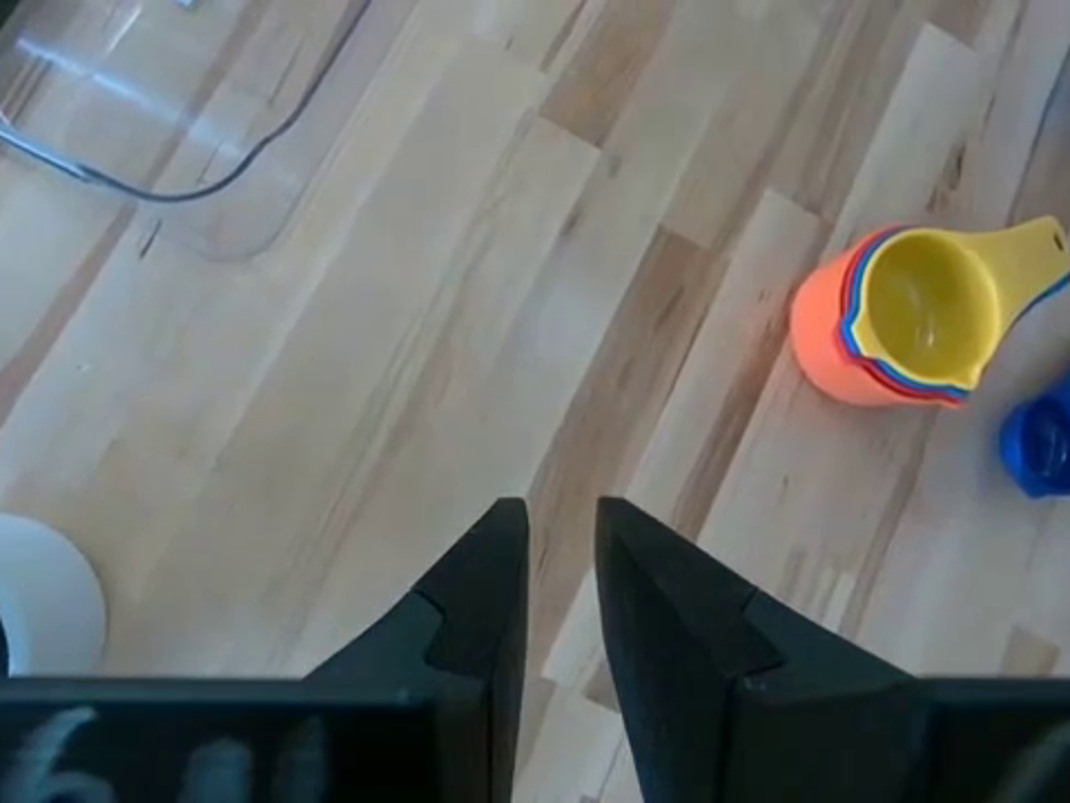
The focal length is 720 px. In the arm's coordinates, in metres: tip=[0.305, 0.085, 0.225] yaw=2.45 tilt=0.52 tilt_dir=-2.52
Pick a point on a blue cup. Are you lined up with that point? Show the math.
Blue cup: pixel (1059, 427)
Spot straight below the gripper: (454, 524)
Offset right in the picture ≈ 0.329 m
Offset up in the picture ≈ 0.049 m
Picture right, in the arm's axes = (cos(yaw), sin(yaw)) = (cos(2.45), sin(2.45)) = (-0.770, 0.638)
Picture up, in the arm's axes = (-sin(yaw), cos(yaw)) = (-0.638, -0.770)
Move = offset right · picture right + offset up · picture up = 0.329 · (-0.770, 0.638) + 0.049 · (-0.638, -0.770) = (-0.285, 0.172) m
Goal = tip + move = (0.305, 0.085) + (-0.285, 0.172) = (0.020, 0.257) m
Length of the move = √((-0.285)² + 0.172²) = 0.333 m
Lined up (within 0.02 m)? 0.333 ≥ 0.02, so no
